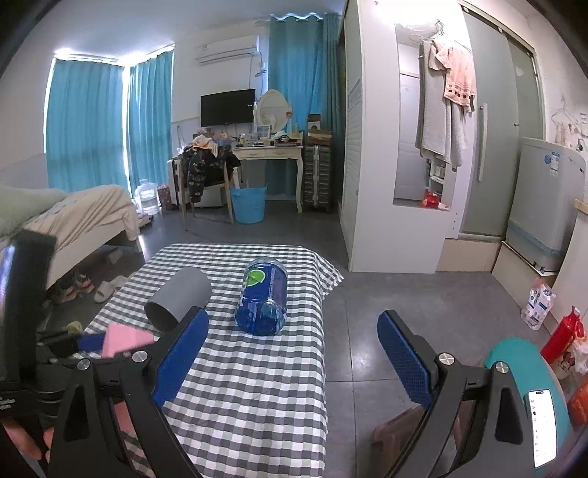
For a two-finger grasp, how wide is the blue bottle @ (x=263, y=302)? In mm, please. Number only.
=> 62
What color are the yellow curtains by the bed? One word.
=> Blue
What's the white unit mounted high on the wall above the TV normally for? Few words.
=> Cooling the room
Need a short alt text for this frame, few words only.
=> Gripper over checkered cloth in a bedroom
